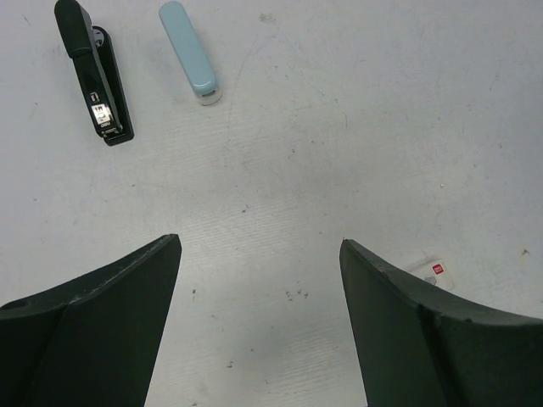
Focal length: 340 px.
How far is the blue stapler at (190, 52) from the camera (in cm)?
36.5
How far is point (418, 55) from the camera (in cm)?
38.3
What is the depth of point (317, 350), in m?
0.327
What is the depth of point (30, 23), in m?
0.406
